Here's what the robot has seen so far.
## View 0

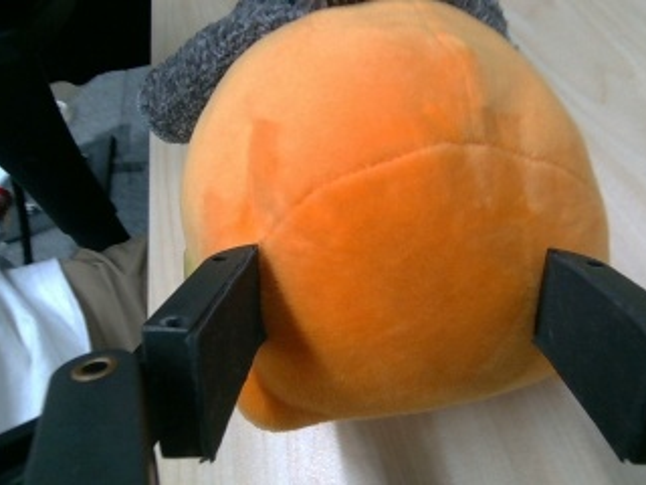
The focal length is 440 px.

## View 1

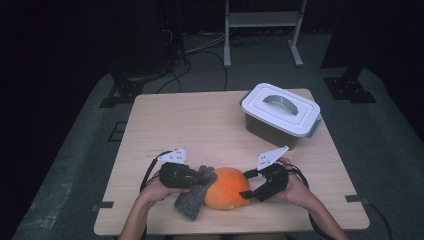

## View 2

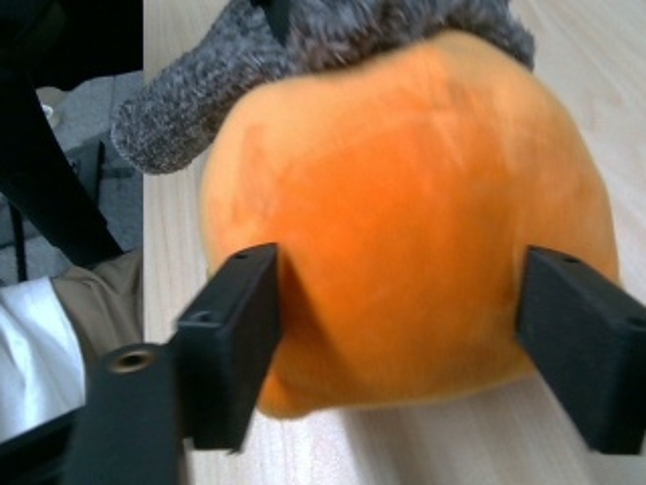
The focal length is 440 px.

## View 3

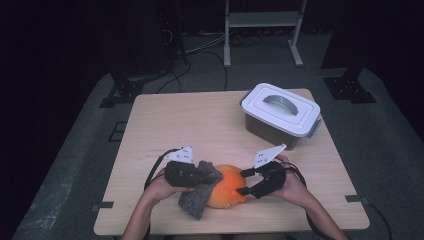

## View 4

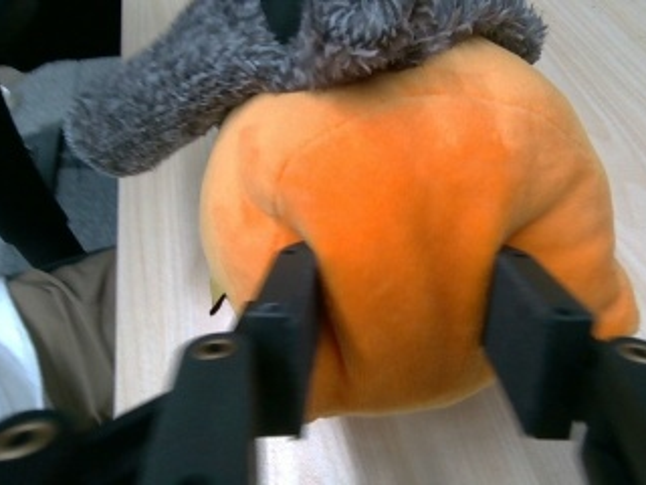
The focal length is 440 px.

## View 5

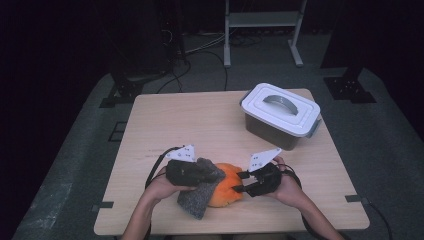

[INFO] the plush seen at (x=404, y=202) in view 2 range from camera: 9.8 cm.
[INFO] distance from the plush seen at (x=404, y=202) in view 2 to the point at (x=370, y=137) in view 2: 1.9 cm.
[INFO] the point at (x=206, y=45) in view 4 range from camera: 12.0 cm.
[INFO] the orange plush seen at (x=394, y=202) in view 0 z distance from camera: 8.3 cm.
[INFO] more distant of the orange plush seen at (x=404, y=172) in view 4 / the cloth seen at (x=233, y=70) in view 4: The cloth.
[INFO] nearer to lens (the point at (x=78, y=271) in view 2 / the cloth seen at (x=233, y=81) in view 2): The cloth seen at (x=233, y=81) in view 2.
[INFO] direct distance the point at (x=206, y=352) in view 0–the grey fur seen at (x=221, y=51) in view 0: 13.1 cm.
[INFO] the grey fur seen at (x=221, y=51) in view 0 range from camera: 16.3 cm.
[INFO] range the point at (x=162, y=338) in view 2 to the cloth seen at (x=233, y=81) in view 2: 12.3 cm.
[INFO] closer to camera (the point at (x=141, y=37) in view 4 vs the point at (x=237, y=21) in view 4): The point at (x=237, y=21) in view 4.
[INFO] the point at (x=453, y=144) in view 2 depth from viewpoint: 10.2 cm.
